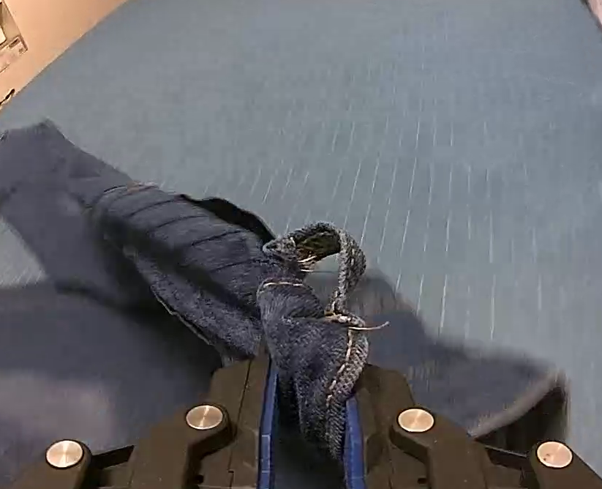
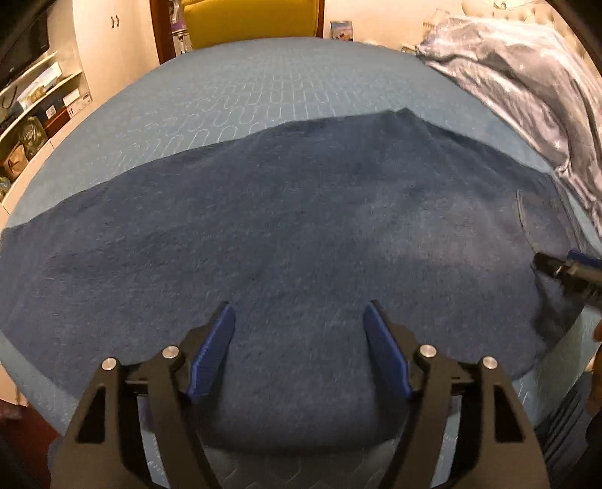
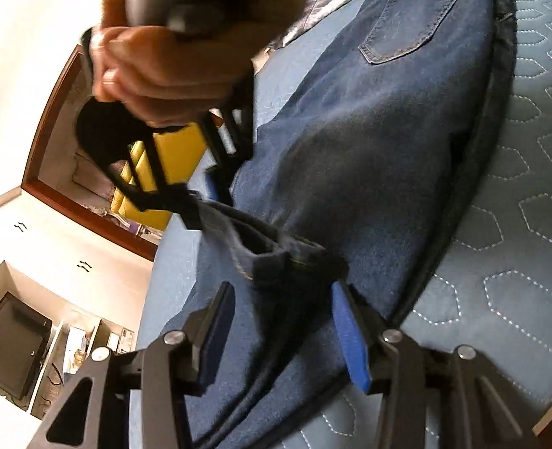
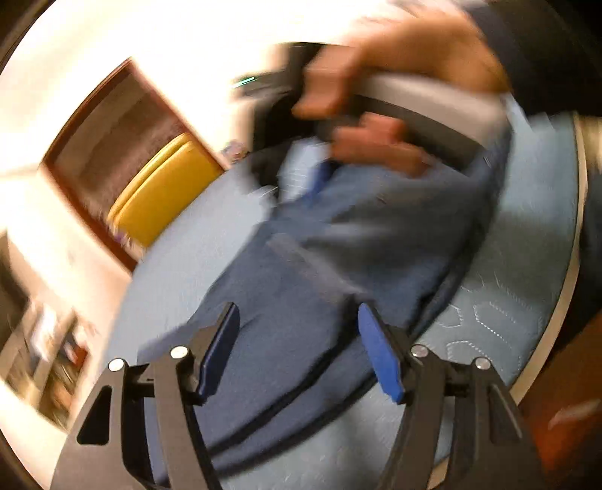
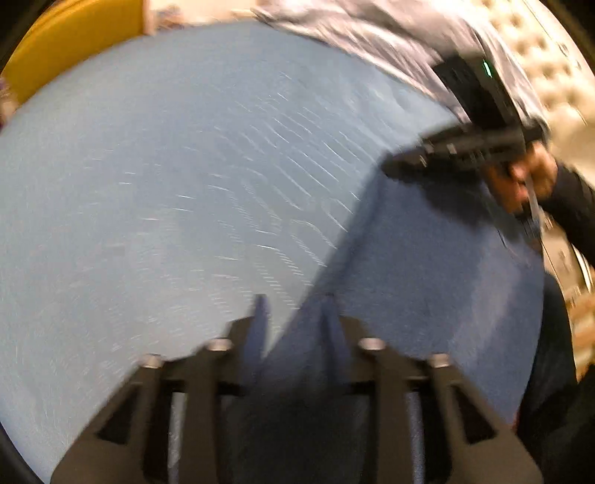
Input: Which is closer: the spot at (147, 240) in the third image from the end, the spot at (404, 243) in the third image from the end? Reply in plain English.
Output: Measured from the camera, the closer of the spot at (147, 240) in the third image from the end and the spot at (404, 243) in the third image from the end is the spot at (404, 243) in the third image from the end.
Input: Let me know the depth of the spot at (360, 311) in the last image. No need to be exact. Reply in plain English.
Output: The scene depth at the spot at (360, 311) in the last image is 138 mm.
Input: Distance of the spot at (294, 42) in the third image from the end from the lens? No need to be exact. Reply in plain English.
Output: The distance between the lens and the spot at (294, 42) in the third image from the end is 789 mm.
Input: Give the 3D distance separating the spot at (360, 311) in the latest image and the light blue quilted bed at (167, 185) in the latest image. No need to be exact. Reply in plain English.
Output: A string stretched from the spot at (360, 311) in the latest image to the light blue quilted bed at (167, 185) in the latest image would measure 182 mm.
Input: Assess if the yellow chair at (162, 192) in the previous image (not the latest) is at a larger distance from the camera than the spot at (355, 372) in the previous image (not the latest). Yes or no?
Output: yes
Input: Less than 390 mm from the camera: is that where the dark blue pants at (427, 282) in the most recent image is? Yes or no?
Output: yes
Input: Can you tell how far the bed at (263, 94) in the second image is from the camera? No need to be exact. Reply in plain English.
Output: In camera coordinates, the bed at (263, 94) in the second image has a depth of 286 mm.
